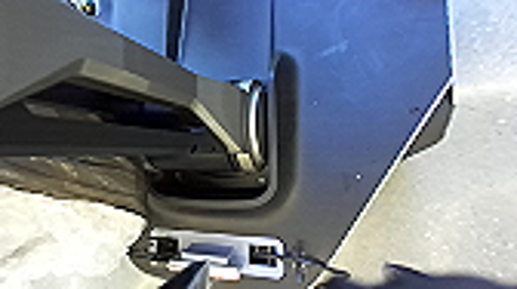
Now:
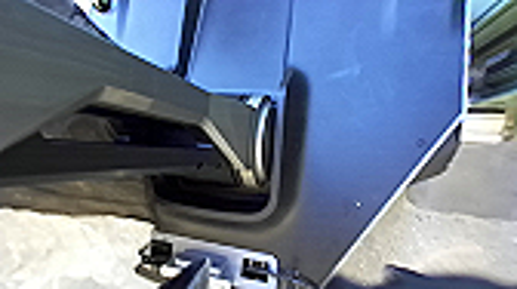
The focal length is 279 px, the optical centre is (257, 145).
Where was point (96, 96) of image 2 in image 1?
[77, 69]
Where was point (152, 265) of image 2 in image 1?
[158, 262]
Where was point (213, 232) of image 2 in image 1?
[215, 222]
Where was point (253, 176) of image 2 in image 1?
[250, 159]
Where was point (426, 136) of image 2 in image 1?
[419, 104]
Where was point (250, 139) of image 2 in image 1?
[244, 124]
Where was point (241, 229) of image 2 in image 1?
[244, 216]
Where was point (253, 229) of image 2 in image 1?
[256, 214]
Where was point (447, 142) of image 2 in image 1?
[441, 106]
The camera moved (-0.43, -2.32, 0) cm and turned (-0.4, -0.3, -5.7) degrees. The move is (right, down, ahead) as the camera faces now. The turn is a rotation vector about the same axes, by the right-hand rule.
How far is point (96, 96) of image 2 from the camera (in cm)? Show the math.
Match in image 1: (77, 69)
Lens distortion: small
Without the rotation = (77, 69) rotated by (0.4, 0.3, 5.7) degrees = (87, 50)
Parallax in y = 50 - 96 = -46 px
Pixels from centre = 50 - 145 = -95 px
Depth = (focal length * move down - pixels from centre * move ahead) / parallax = (279 * (-2.32) - (-95) * 0) / (-46) = (-647.28 - 0) / (-46) = -647.28 / (-46) = 14.1 cm
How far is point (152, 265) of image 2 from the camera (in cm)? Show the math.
Match in image 1: (158, 262)
Lens distortion: small
Without the rotation = (158, 262) rotated by (0.4, 0.3, 5.7) degrees = (149, 249)
Parallax in y = 249 - 265 = -16 px
Pixels from centre = 249 - 145 = 104 px
Depth = (focal length * move down - pixels from centre * move ahead) / parallax = (279 * (-2.32) - 104 * 0) / (-16) = (-647.28 - 0) / (-16) = -647.28 / (-16) = 40.5 cm
